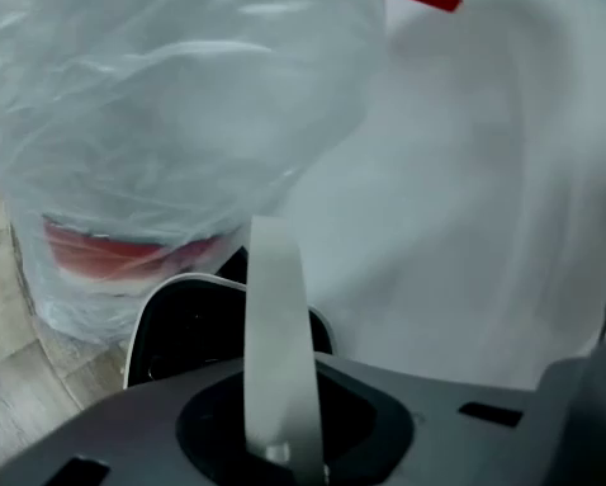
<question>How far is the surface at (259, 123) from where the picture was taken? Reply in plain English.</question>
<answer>Measured from the camera, the surface at (259, 123) is 27.6 cm away.</answer>
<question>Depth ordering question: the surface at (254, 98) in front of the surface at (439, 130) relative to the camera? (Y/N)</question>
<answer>N</answer>
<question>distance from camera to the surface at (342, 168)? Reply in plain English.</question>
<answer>The camera is separated from the surface at (342, 168) by 25.5 cm.</answer>
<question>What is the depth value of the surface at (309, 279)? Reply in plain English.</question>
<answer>Judging by eye, the surface at (309, 279) is 31.6 cm from the camera.</answer>
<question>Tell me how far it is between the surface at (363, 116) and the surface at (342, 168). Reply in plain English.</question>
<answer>The surface at (363, 116) and the surface at (342, 168) sit about 7.4 cm from each other.</answer>
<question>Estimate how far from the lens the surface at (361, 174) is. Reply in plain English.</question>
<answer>Relative to the camera, the surface at (361, 174) sits at a depth of 24.8 cm.</answer>
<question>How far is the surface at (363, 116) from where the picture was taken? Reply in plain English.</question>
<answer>Measured from the camera, the surface at (363, 116) is 22.7 cm away.</answer>
